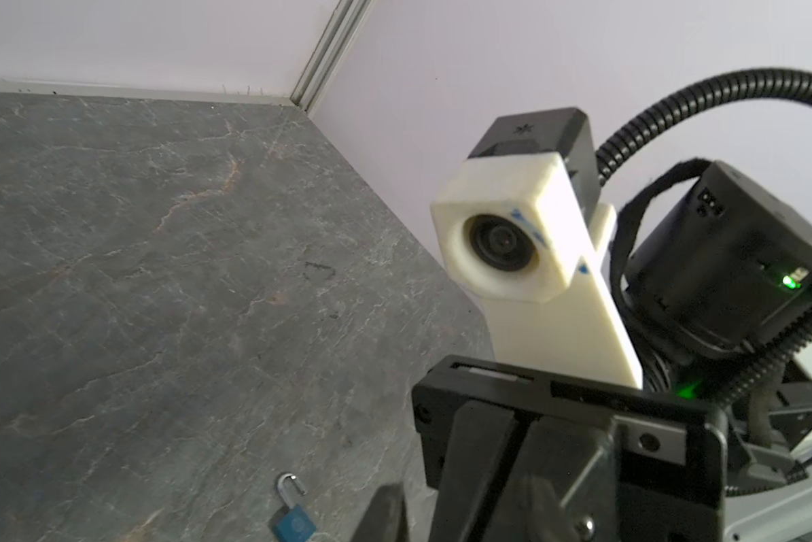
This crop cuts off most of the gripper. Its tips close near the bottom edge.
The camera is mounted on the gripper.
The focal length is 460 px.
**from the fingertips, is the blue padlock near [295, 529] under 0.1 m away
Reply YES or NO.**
NO

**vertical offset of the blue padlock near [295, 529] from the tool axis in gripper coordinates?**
down by 0.246 m

